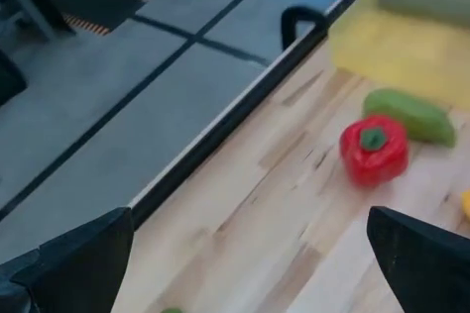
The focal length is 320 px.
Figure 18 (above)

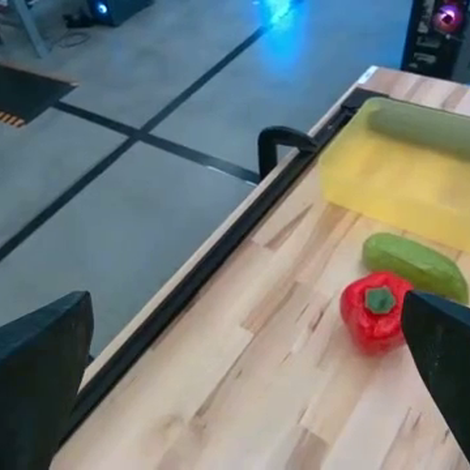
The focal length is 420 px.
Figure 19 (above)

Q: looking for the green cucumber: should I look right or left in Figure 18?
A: Right
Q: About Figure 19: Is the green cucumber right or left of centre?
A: Right
